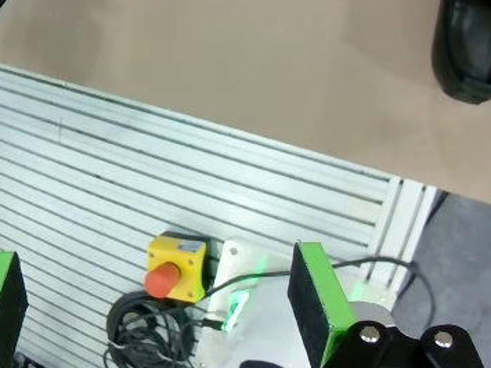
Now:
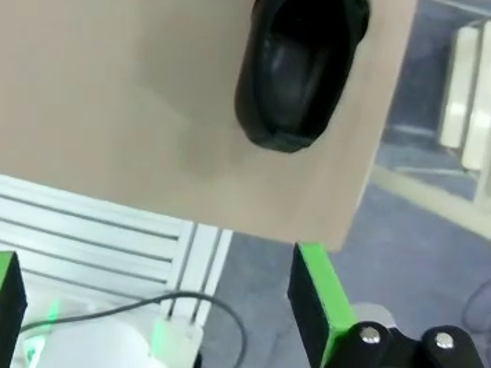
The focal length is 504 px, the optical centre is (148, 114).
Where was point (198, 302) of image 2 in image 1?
[395, 267]
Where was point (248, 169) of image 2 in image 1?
[445, 125]
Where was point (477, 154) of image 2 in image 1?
out of view
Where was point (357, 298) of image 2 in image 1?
out of view
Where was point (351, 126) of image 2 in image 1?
out of view
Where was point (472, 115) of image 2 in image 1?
out of view
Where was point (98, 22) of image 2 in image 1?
out of view
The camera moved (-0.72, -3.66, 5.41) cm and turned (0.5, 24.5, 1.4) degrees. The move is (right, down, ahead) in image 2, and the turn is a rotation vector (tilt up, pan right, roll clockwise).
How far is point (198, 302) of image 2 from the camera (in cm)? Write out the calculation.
In image 1: (395, 267)
Lens distortion: too large to triangulate
Depth by eye ≈ 58.5 cm
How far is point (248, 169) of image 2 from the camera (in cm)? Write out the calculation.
In image 1: (445, 125)
Lens distortion: too large to triangulate
Depth by eye ≈ 41.5 cm
